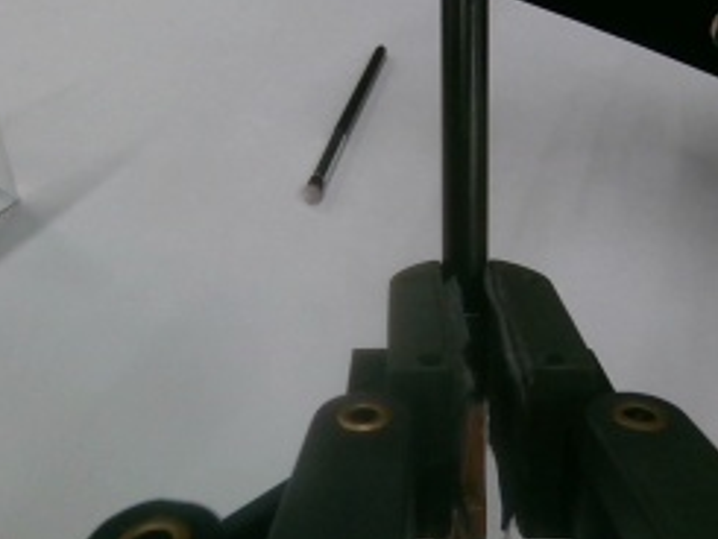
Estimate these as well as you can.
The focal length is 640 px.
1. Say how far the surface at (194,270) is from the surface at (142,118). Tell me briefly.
10.5 cm
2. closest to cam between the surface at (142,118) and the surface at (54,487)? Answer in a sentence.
The surface at (54,487) is closer.
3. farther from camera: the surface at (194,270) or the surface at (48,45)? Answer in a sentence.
The surface at (48,45) sits farther back.
